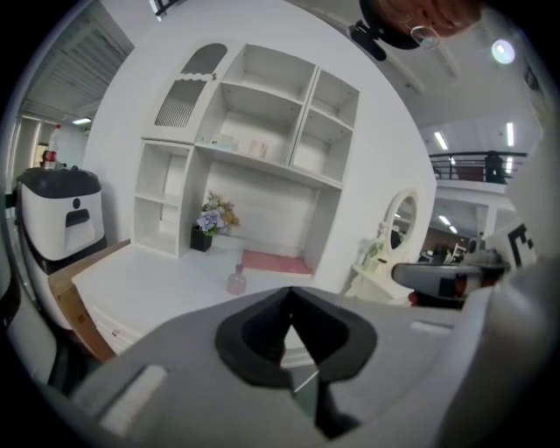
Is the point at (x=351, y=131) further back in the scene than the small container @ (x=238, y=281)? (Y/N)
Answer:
Y
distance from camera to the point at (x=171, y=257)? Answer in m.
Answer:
about 0.482 meters
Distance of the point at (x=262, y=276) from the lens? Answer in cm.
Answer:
about 57.9 centimeters
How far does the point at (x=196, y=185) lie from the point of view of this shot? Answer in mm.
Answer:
about 551 millimeters
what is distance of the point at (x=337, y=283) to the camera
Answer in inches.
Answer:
about 40.8 inches
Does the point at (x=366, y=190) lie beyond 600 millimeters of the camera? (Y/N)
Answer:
Y
